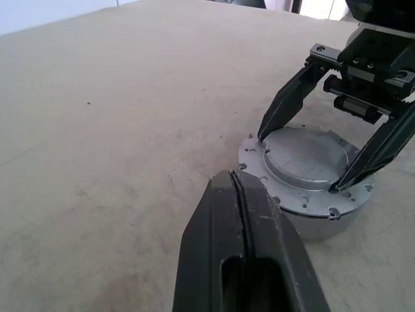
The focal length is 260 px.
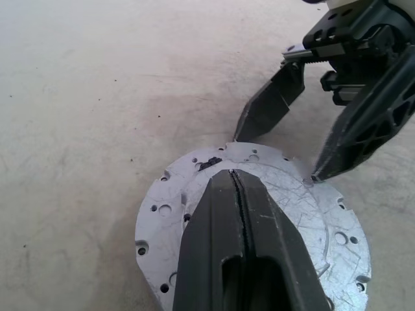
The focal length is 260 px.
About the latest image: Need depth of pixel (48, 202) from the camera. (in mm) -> Roughly 135 millimetres.
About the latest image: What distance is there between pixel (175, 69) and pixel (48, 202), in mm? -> Roughly 173 millimetres in a straight line.
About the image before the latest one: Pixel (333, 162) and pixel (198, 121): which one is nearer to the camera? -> Pixel (333, 162), by the look of it.
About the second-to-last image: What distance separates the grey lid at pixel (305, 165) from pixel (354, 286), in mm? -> About 76 millimetres.
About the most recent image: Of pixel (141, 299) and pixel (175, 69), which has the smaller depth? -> Pixel (141, 299) is nearer.
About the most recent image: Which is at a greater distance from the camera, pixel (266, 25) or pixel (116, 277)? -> It's pixel (266, 25).
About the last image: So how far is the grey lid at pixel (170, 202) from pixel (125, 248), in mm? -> Roughly 36 millimetres.
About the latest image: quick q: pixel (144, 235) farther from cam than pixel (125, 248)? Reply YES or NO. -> NO
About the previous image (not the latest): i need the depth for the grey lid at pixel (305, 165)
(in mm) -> About 170 millimetres from the camera.
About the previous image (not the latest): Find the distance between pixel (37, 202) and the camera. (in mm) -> Estimated at 190 millimetres.
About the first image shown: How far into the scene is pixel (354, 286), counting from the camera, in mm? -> Somewhere near 145 millimetres.
